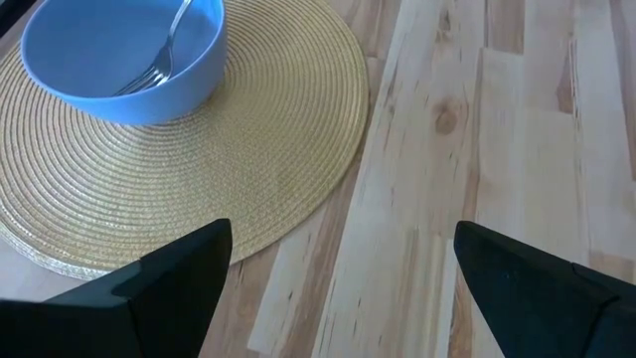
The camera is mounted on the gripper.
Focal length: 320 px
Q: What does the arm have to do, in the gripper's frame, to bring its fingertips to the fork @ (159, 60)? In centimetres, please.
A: Move 17 centimetres to the left, 6 centimetres up and 23 centimetres forward.
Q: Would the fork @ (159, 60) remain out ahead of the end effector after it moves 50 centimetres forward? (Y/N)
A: N.
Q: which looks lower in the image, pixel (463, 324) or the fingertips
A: Pixel (463, 324) is lower in the image.
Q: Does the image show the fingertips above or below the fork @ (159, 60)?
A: The fingertips appear below the fork @ (159, 60) in the image.
